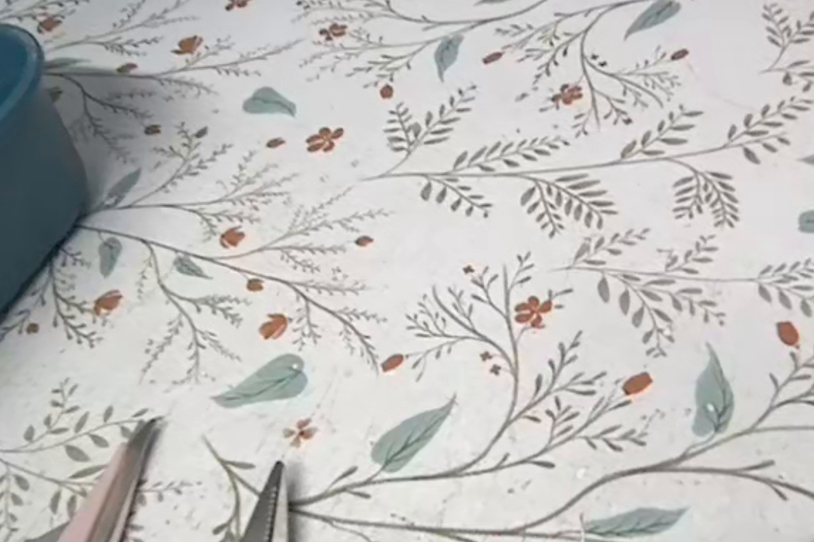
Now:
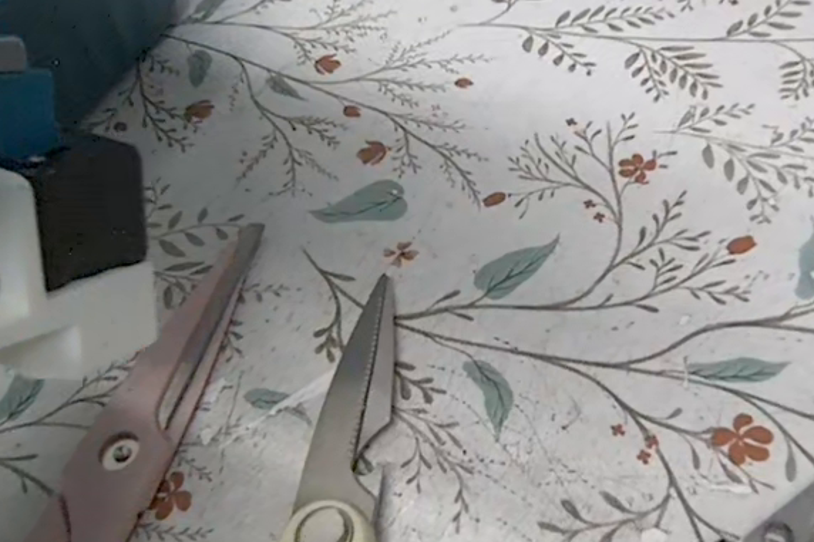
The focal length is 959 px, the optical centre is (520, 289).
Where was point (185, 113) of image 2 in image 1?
[95, 306]
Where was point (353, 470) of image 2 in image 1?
out of view
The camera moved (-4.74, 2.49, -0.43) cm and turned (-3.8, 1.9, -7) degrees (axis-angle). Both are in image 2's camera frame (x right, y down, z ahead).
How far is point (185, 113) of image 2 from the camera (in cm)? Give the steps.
Match in image 1: (95, 306)
Lens distortion: small, but non-square pixels can throw off triangulation
Depth ≈ 37.7 cm
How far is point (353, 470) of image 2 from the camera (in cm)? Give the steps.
Match in image 1: out of view, so can't triangulate
Depth ≈ 27.3 cm
